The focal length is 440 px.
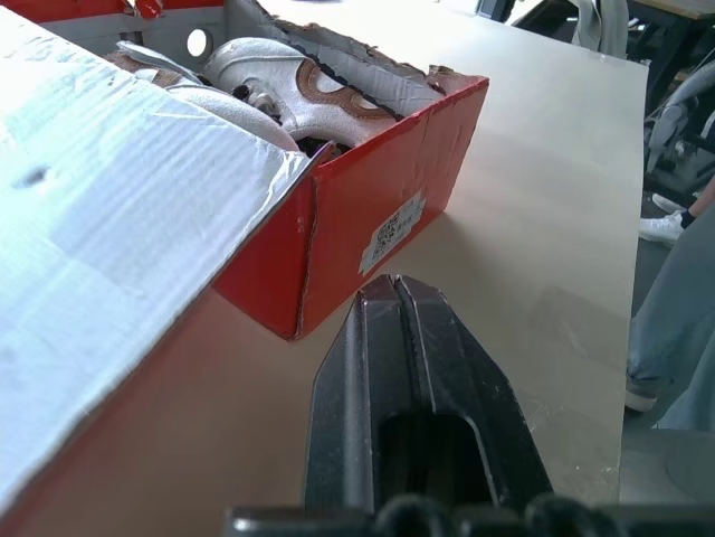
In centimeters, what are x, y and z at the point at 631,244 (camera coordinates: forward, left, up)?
(28.3, -17.7, 1.7)

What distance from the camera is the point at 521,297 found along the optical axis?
224mm

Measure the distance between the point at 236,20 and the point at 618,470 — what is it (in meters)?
0.295

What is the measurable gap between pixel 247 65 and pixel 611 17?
707 mm

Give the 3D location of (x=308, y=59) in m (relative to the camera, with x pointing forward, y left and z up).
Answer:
(0.209, 0.023, 0.100)

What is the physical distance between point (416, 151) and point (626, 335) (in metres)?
0.146

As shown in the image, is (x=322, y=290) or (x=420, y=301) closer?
(x=420, y=301)

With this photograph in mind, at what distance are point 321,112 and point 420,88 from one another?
0.064 m

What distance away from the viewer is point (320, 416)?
0.210ft

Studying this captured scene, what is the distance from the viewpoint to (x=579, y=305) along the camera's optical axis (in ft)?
0.749

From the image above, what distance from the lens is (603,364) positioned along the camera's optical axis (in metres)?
0.203

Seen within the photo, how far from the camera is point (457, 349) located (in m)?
0.068

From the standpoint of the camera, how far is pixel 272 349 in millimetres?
167

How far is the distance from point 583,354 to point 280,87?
7.40 inches

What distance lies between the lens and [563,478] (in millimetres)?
159

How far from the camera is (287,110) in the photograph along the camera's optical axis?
0.198 metres

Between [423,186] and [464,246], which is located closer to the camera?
[423,186]

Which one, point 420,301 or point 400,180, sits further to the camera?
point 400,180

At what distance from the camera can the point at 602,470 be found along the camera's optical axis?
164 millimetres

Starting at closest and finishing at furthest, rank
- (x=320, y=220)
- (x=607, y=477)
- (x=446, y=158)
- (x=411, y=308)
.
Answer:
(x=411, y=308) < (x=320, y=220) < (x=607, y=477) < (x=446, y=158)

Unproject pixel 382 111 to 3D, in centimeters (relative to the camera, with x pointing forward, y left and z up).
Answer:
(20.4, -1.2, 7.4)

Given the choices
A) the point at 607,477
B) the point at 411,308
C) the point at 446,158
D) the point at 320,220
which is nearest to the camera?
the point at 411,308

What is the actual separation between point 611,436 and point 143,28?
0.939 feet
